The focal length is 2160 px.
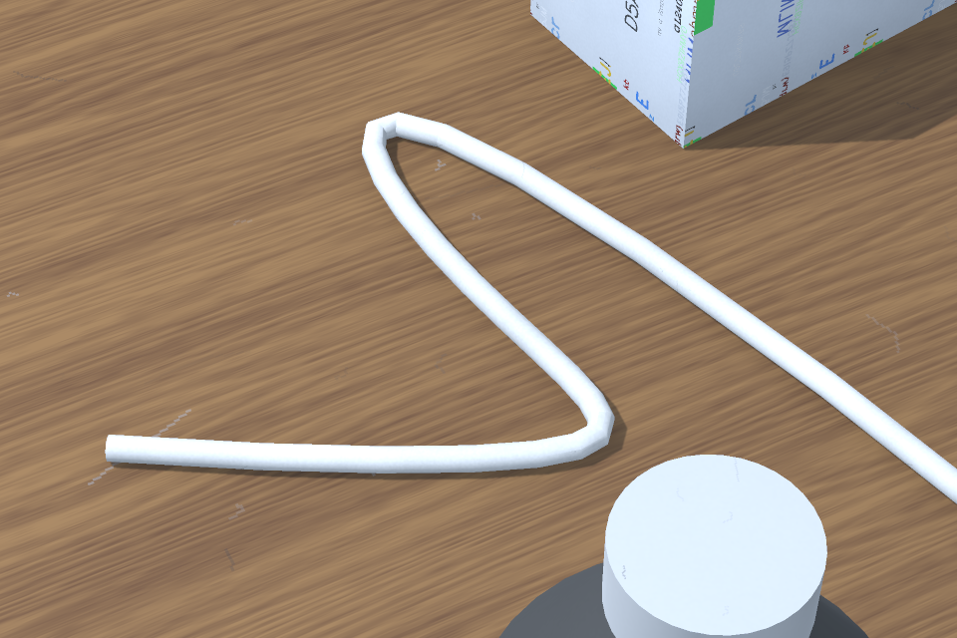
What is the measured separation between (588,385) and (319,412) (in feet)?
0.214

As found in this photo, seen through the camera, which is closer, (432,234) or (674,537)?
(674,537)

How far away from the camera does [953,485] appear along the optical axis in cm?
49.8

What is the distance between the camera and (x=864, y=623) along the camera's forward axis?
48.0cm

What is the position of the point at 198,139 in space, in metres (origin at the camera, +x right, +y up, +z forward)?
(-0.076, 0.049, 0.584)

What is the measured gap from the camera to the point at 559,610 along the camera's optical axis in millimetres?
325

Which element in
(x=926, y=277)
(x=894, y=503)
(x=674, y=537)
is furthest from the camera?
(x=926, y=277)

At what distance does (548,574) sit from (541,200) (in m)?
0.116

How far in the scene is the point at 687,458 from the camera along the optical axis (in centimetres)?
30.2

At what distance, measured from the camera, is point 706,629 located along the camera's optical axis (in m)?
0.283

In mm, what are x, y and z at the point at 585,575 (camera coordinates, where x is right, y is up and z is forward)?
(17, -40, 335)

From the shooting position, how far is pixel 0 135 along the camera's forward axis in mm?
586

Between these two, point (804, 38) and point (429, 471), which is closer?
point (429, 471)

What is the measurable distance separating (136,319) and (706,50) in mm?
161

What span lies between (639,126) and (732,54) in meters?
0.035

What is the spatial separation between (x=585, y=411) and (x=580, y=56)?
0.426 ft

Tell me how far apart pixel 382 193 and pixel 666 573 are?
0.288 metres

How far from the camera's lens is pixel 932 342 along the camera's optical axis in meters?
0.535

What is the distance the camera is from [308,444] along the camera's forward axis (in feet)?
1.689

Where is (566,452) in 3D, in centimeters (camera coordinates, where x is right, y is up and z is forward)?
(2.1, -3.1, 50.6)

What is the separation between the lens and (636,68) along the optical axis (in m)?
0.581

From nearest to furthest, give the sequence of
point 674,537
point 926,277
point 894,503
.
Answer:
point 674,537
point 894,503
point 926,277

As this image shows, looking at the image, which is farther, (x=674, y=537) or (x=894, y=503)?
(x=894, y=503)
